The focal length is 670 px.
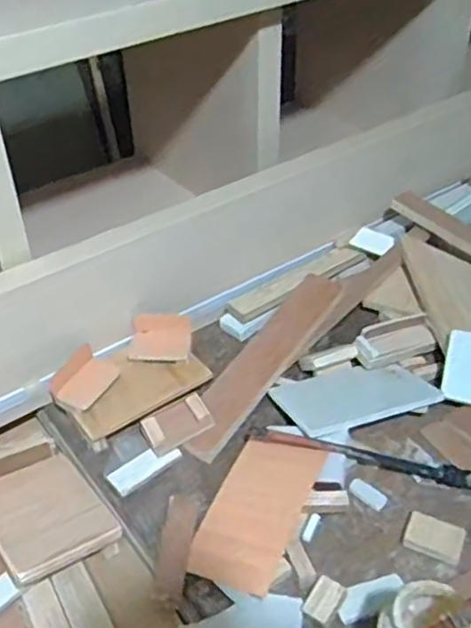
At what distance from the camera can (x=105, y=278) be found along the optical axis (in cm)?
89.2

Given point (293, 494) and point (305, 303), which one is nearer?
point (293, 494)

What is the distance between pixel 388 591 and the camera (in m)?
0.660

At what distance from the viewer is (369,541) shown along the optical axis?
0.717m

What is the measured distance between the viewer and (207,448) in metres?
0.822

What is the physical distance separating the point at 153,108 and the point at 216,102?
0.672 feet

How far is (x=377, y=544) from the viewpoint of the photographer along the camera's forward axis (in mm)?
713

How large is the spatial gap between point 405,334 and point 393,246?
164 millimetres

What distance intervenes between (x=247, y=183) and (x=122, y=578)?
756mm

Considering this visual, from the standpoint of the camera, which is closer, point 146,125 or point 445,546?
point 445,546

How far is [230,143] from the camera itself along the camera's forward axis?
110.1cm

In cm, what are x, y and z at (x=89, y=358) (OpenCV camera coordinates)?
(-19.7, 5.9, 88.8)

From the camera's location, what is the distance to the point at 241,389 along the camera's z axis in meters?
0.906

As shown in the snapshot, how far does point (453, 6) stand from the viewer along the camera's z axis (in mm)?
1270

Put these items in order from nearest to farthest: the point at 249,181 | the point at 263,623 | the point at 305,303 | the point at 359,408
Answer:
the point at 263,623, the point at 359,408, the point at 305,303, the point at 249,181

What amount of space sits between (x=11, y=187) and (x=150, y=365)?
289 millimetres

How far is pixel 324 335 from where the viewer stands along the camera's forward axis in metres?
0.965

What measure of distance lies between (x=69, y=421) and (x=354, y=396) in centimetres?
37.3

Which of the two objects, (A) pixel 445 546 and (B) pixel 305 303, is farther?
(B) pixel 305 303

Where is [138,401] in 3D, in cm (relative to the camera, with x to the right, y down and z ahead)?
(-12.4, 11.2, 84.7)

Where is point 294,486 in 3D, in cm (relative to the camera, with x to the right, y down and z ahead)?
(6.6, 19.4, 75.2)

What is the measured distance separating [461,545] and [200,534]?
27.0 cm

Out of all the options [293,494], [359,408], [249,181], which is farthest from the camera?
[249,181]
